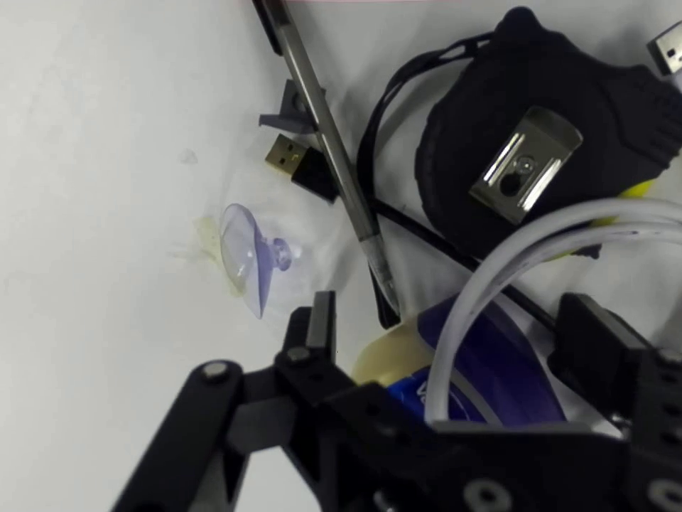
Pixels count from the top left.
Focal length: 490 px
Query: How much is the distance from the tape measure at column 464, row 157 to the point at column 276, row 23?
1) 81 mm 2) 139 mm
Result: 1) 81 mm
Query: In the actual world, the bottle at column 506, row 362 is how far from the pen at column 334, row 152?
1) 165 mm 2) 510 mm 3) 291 mm 4) 94 mm
Result: 4) 94 mm
Query: How far apart are the point at column 255, row 140 and the point at column 341, row 180 in real space, point to point?
1) 20 mm 2) 88 mm 3) 42 mm
Result: 3) 42 mm
Query: Which one is more distant from the lens: the point at column 248, row 206 or the bottle at column 506, row 362?
1) the bottle at column 506, row 362 2) the point at column 248, row 206
Result: 2) the point at column 248, row 206
Query: Distance of the tape measure at column 464, row 157 from the lens?
1) 150 mm 2) 427 mm 3) 721 mm 4) 253 mm
Result: 1) 150 mm
Query: How far is it from the point at column 442, row 299 over to the point at column 345, row 347?
1) 46 mm 2) 28 mm 3) 17 mm
Result: 1) 46 mm
Query: Check: the point at column 442, row 299 nearer than 110 mm to camera?
1) No 2) Yes
Result: 1) No
Query: how far away is the pen at column 334, row 152 from the camera in this shot
1) 120 mm 2) 255 mm 3) 175 mm 4) 82 mm
Result: 3) 175 mm
